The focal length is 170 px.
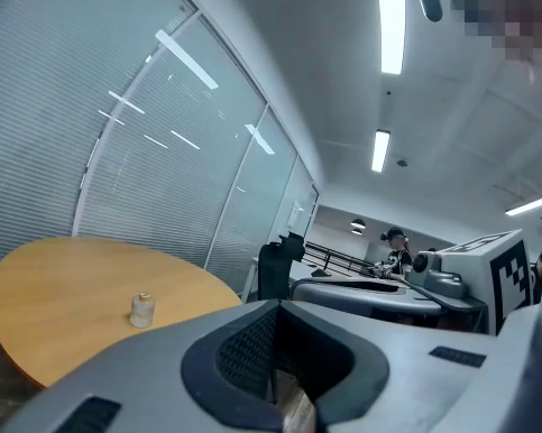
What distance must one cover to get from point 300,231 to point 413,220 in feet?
9.398

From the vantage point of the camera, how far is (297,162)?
8.467ft

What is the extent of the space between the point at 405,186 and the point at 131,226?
5053 mm

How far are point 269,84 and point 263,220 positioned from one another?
160.3 cm

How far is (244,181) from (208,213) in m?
0.504

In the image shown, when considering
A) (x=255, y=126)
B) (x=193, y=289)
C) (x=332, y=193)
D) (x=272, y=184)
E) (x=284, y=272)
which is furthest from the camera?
(x=332, y=193)

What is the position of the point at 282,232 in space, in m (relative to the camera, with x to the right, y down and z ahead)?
(0.190, 0.278, 2.856)

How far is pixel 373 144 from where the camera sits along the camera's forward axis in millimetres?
2904

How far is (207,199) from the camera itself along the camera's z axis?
1391 millimetres

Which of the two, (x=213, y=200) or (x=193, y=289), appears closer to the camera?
(x=193, y=289)

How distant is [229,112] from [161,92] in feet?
1.936

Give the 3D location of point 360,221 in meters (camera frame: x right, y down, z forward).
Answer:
(2.794, 0.152, 4.868)

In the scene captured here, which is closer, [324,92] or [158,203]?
[158,203]

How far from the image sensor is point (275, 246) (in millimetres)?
1146

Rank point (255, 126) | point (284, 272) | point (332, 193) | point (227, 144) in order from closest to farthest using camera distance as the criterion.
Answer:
point (284, 272) < point (227, 144) < point (255, 126) < point (332, 193)

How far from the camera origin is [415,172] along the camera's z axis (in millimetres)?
3055

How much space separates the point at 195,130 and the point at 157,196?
1.773 feet

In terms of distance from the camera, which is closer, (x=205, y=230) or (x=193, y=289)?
(x=193, y=289)

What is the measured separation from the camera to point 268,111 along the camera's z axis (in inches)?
65.60

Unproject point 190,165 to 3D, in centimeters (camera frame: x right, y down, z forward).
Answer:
(-59.7, -37.7, 116.7)

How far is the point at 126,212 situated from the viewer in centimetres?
87.7

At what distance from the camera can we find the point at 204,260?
1.558 meters

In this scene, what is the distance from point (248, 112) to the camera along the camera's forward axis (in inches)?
57.39
